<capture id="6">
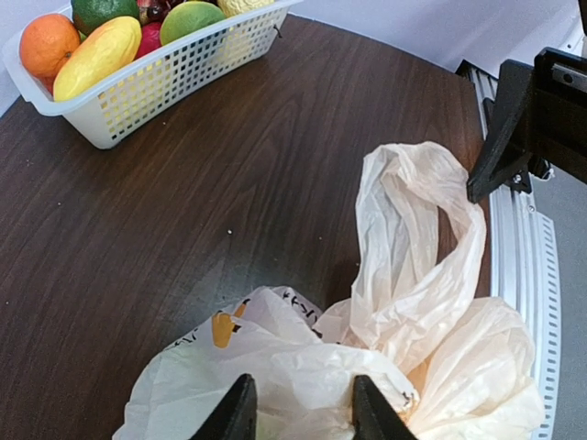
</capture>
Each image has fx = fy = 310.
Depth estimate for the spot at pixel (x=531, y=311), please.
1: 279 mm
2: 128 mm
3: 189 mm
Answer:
1
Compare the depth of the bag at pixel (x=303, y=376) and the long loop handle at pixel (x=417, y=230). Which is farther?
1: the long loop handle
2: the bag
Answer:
1
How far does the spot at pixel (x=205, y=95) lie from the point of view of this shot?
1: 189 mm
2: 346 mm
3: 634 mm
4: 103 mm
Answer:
2
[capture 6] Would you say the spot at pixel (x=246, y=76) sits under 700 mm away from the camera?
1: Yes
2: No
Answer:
1
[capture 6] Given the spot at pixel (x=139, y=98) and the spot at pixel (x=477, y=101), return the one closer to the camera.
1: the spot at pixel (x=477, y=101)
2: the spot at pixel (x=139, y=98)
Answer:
2
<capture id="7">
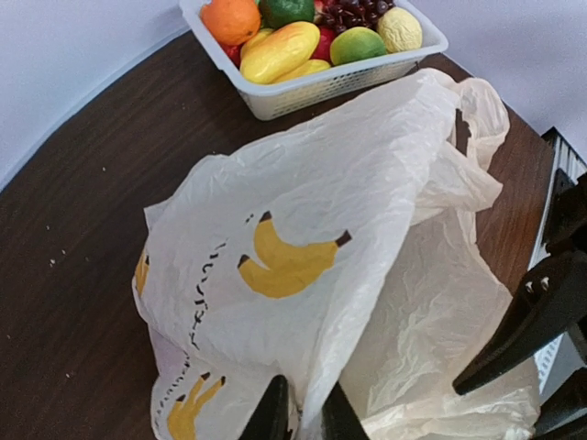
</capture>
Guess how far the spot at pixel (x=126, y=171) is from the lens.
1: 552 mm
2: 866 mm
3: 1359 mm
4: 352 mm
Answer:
4
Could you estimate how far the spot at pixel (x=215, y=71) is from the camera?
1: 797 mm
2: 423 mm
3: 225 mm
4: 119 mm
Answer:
2
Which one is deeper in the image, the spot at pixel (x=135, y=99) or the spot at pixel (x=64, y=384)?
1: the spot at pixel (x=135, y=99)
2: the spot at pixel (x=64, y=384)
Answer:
1
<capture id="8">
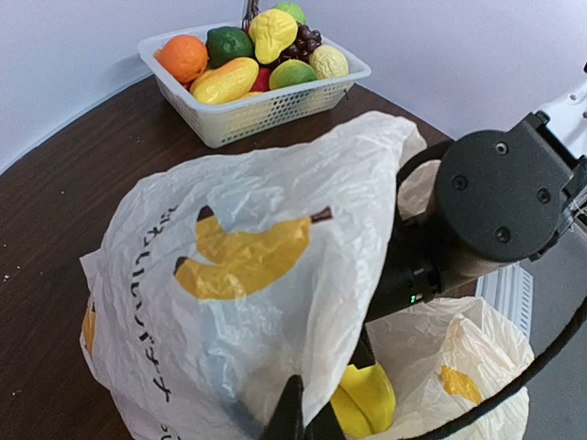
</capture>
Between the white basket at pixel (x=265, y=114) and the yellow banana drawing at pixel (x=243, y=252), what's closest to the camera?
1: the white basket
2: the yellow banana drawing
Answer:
2
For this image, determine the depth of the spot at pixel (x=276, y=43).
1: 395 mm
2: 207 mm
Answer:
1
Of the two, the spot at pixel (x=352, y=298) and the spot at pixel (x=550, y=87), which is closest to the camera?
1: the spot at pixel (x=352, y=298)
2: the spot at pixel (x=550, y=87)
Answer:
1
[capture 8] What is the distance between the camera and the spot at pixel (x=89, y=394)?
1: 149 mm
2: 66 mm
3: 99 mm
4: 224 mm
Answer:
4
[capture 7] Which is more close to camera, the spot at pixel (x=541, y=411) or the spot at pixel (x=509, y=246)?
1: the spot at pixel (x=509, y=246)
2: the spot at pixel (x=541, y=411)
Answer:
2
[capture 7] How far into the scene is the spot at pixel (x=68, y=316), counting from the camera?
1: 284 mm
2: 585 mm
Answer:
1
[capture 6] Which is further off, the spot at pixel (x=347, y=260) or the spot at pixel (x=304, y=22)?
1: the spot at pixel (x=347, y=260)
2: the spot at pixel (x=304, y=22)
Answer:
2
